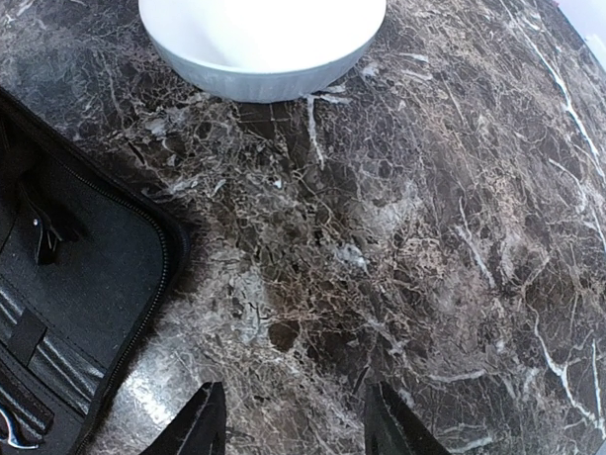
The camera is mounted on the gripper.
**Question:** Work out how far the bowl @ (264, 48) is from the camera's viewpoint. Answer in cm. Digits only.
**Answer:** 18.2

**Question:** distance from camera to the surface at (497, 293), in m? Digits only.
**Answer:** 0.190

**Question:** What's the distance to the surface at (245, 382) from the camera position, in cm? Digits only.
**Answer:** 16.0

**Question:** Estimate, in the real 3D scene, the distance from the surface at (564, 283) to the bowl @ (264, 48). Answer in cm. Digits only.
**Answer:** 26.7

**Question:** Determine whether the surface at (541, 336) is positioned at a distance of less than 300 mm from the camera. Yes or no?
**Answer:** yes

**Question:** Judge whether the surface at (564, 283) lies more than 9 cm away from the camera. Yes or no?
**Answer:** yes

